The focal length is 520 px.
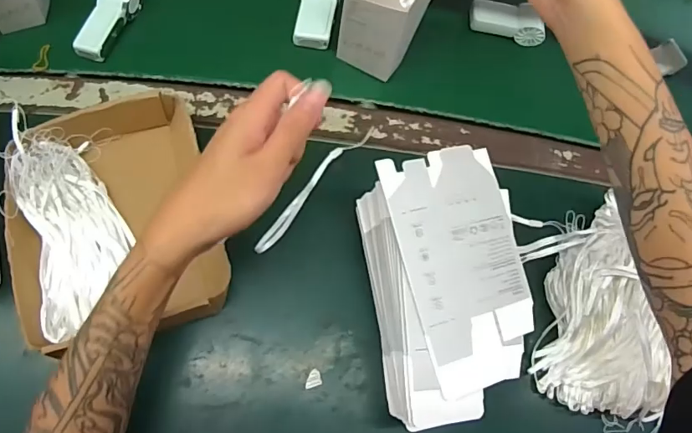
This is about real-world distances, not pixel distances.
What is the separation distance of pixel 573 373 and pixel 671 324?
0.178 metres

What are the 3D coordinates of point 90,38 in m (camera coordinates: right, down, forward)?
(-0.279, -0.187, 0.479)

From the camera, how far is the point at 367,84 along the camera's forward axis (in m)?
0.552

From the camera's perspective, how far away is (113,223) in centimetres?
43.7

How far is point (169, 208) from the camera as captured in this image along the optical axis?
1.039 feet

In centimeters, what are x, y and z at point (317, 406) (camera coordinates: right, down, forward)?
(-2.8, 16.2, 42.3)

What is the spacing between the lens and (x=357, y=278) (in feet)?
1.515

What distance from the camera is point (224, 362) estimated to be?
16.78 inches

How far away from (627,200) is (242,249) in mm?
319

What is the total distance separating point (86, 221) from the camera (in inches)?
16.81

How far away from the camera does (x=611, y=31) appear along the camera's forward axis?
0.879 feet

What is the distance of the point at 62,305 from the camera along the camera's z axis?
399 mm

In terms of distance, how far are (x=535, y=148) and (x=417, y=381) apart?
307 millimetres

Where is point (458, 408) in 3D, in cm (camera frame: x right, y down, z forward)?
(8.1, 14.4, 36.2)

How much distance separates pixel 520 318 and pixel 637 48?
0.741 feet

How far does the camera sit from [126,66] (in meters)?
0.518

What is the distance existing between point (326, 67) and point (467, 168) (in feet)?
0.706

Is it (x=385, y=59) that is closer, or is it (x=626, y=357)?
(x=626, y=357)

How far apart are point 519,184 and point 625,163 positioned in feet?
0.770
